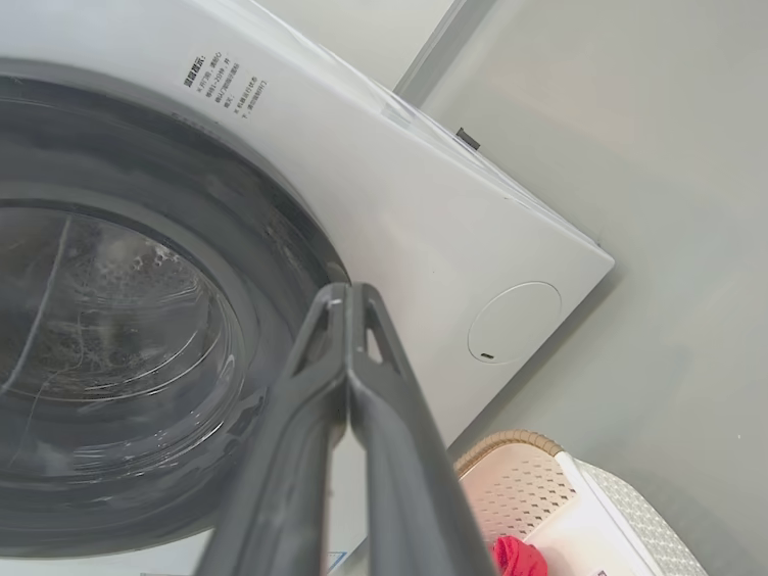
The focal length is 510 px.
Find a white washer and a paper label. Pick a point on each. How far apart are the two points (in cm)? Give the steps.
White washer: at (56, 166), depth ≈ 33.5 cm
Paper label: at (220, 80), depth ≈ 34.8 cm
Gap across the image ≈ 12.2 cm
Depth gap = 34.8 − 33.5 = 1.3 cm
Distance = √(gap across the image² + depth gap²) = √(12.2² + 1.3²) = 12.3 cm
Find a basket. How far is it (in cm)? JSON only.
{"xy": [546, 498], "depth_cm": 47.6}
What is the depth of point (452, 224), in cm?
46.6
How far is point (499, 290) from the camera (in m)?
0.524
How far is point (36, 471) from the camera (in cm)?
50.6
